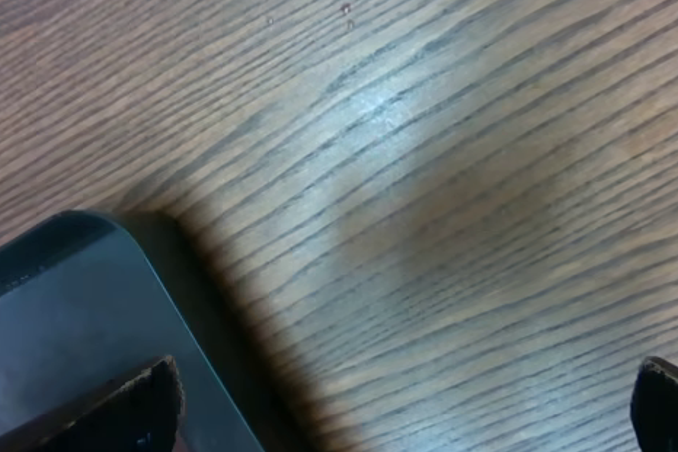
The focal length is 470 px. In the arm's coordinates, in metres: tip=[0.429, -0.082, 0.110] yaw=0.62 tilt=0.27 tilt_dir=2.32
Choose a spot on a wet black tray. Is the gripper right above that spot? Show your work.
Wet black tray: at (90, 298)
Going straight down, the gripper lands at: (414, 247)
Offset right in the picture ≈ -0.150 m
Offset up in the picture ≈ -0.027 m
Picture right, in the arm's axes = (cos(yaw), sin(yaw)) = (cos(0.62), sin(0.62)) = (0.814, 0.581)
Picture up, in the arm's axes = (-sin(yaw), cos(yaw)) = (-0.581, 0.814)
Move = offset right × picture right + offset up × picture up = -0.150 × (0.814, 0.581) + (-0.027) × (-0.581, 0.814) = (-0.106, -0.109) m
Goal = tip + move = (0.429, -0.082) + (-0.106, -0.109) = (0.323, -0.191) m
Length of the move = √((-0.106)² + (-0.109)²) = 0.152 m
Lined up (within 0.02 m)? 0.152 ≥ 0.02, so no
